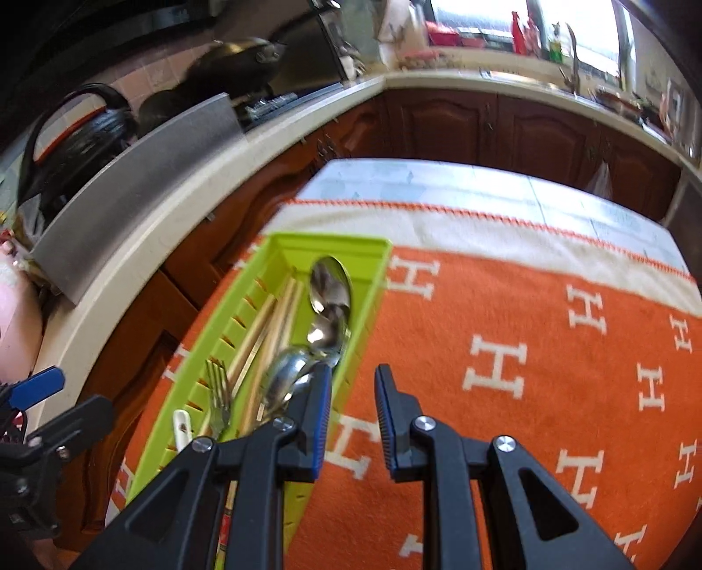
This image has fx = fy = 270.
Q1. How far away from the viewer does the surface at (477, 219) sit?
A1. 26.8 cm

Q2. How far does the camera sit from the surface at (489, 122)?
A2. 60.3 cm

Q3. How do the surface at (502, 129) and the surface at (285, 461) compare, which is closer to the camera?
A3. the surface at (285, 461)

Q4. Could you estimate how far the surface at (325, 161) is from the camera?
A4. 51.0 cm

